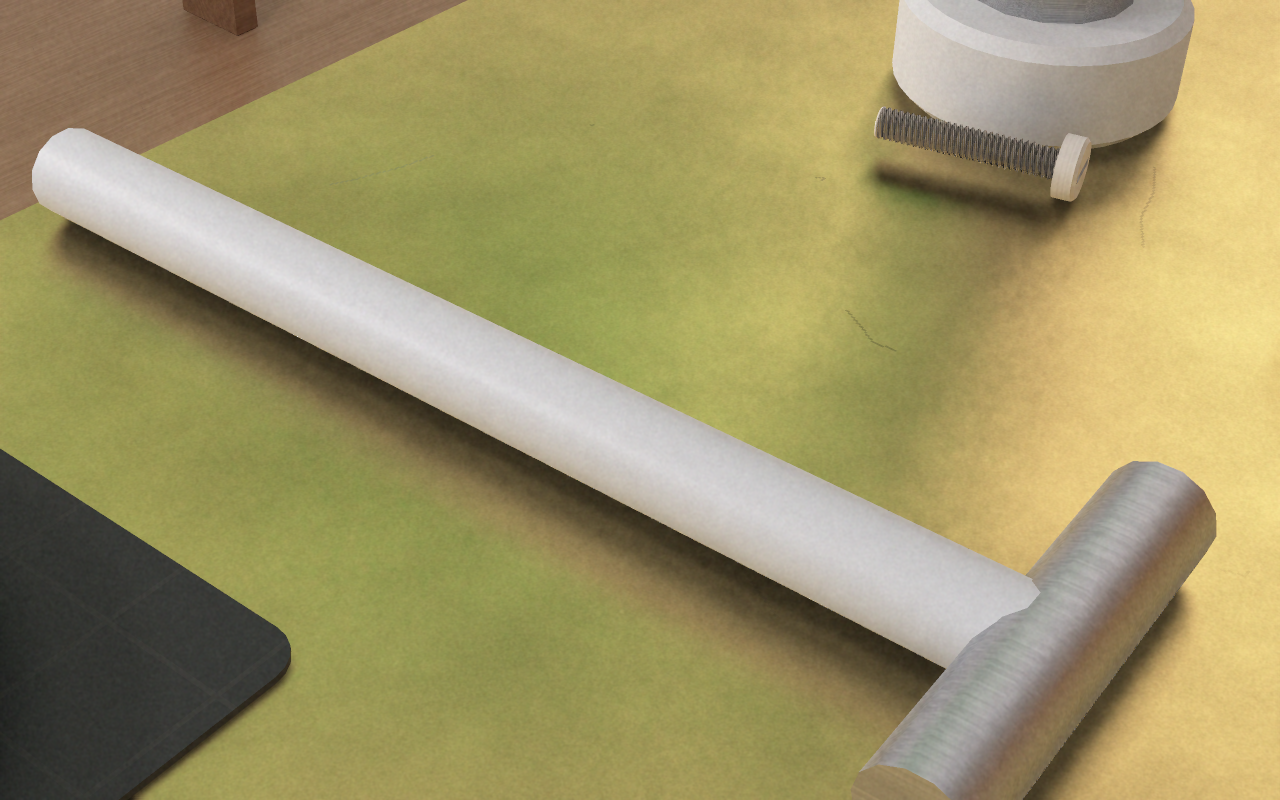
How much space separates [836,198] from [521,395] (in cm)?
15.1

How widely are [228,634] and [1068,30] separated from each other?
31.0 centimetres

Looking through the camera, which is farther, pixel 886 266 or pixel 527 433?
pixel 886 266

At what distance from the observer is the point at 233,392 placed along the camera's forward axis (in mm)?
463

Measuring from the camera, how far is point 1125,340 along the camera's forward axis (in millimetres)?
488

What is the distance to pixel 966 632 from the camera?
376 millimetres

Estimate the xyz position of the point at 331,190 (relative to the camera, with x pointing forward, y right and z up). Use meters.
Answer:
(0.538, -0.090, 0.061)

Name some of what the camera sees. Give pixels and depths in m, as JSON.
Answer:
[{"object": "hammer", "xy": [708, 482], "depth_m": 0.405}]

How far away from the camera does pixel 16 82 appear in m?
2.478

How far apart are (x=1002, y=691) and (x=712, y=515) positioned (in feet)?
0.262

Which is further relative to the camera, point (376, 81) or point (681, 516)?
point (376, 81)

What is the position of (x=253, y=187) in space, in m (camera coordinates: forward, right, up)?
(0.539, -0.112, 0.062)

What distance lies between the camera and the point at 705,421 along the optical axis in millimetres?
458

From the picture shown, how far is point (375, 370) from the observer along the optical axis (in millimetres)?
455

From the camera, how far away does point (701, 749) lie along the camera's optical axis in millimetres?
375

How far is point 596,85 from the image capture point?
23.24 inches

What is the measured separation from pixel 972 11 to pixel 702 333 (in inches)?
5.88

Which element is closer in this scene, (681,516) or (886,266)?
(681,516)
